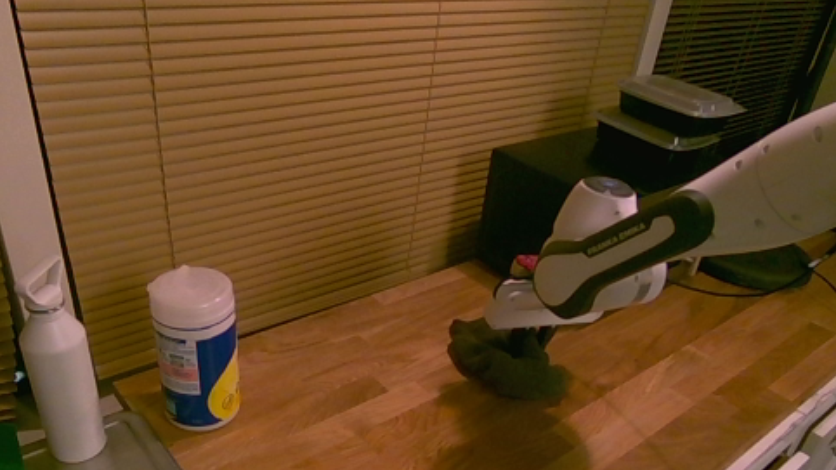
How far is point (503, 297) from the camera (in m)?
1.00
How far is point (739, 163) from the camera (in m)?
0.68
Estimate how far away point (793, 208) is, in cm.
64.7
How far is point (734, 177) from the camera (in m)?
0.68
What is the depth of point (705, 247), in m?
0.71
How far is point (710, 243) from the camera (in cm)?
70.6
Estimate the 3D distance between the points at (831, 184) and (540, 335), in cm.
53.8
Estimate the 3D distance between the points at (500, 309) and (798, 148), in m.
0.46
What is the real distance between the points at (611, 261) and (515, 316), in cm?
26.3
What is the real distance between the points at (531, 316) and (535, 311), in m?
0.01
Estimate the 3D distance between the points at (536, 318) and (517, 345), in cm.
8.1
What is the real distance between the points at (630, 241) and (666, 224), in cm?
4.6
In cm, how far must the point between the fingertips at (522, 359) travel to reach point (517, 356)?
3.1
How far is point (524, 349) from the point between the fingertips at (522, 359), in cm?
4.4
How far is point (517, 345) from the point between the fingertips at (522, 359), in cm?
4.5
